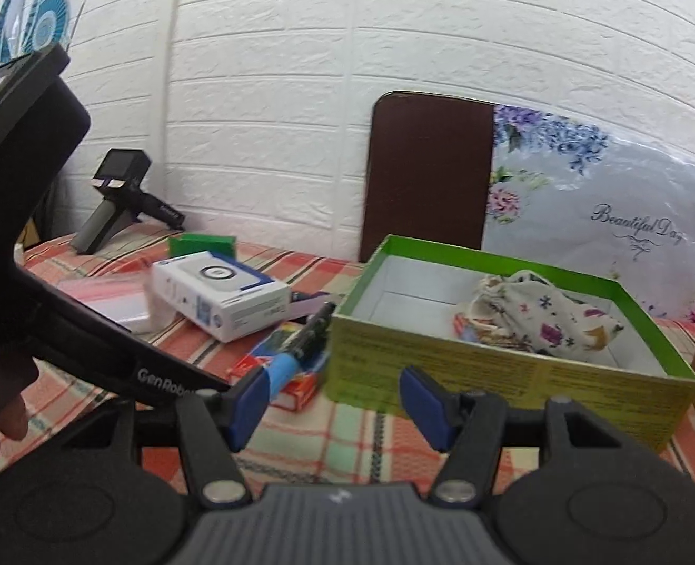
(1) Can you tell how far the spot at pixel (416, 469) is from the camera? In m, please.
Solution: 0.212
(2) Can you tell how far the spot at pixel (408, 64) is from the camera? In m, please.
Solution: 0.482
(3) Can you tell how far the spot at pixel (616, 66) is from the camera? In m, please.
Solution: 0.400
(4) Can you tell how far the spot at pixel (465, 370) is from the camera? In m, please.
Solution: 0.231
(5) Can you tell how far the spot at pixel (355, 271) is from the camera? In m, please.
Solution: 0.523
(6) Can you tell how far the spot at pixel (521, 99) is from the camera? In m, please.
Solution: 0.459
